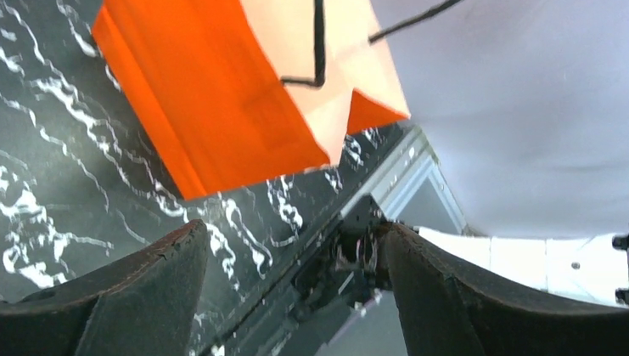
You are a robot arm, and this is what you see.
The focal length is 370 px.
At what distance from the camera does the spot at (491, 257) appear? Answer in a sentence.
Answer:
It's 0.38 metres away.
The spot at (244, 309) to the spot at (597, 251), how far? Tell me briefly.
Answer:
Looks like 0.38 metres.
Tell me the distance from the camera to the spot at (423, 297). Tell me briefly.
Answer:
0.11 metres or so.
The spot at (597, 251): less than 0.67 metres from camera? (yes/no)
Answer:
yes
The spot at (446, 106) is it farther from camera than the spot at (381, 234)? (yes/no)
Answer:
yes
